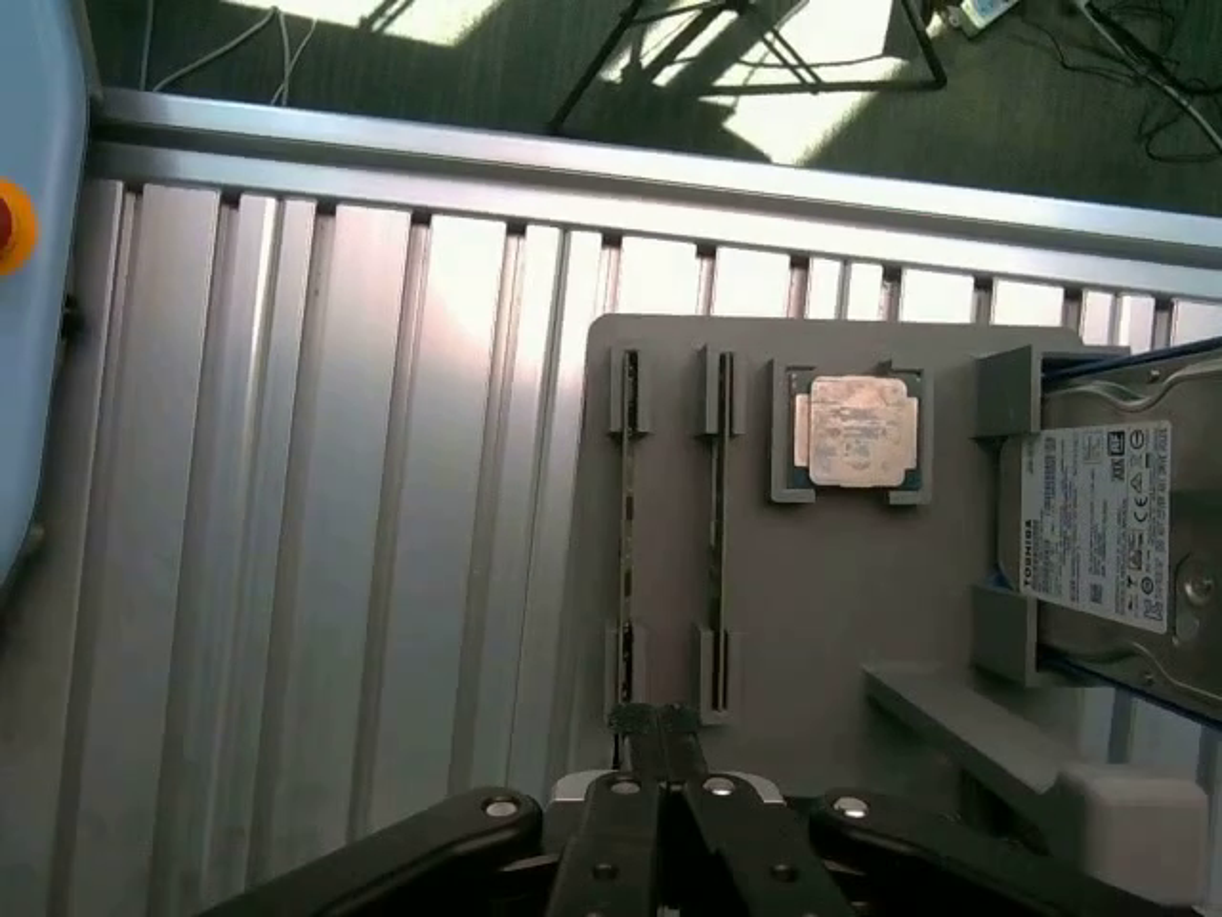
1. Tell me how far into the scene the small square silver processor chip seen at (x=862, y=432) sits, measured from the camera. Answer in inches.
11.7 in or so.
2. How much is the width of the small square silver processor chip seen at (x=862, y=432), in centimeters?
About 4.3 cm across.
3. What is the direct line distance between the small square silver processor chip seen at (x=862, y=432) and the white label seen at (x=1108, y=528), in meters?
My estimate is 0.090 m.
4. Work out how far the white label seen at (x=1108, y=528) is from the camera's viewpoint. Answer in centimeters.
Estimated at 23.9 cm.
